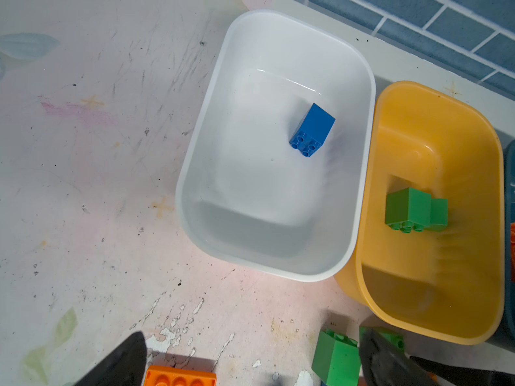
From the end effector fingertips to the green lego seen at (409, 202) it is 24 centimetres.
Relative to where the jaws point in the wrist view, the orange brick seen at (170, 376) is 13 centimetres down.
For alignment with the white tub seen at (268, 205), the direction of travel is right.
The along-axis distance from the fingertips to the blue brick seen at (307, 140) works out to 19 centimetres.
The tool-frame vertical offset from the gripper line to the blue brick seen at (307, 140) comes out to 4 centimetres up.
For the fingertips to be even with the orange brick seen at (170, 376), the arm must advance 6 centimetres.
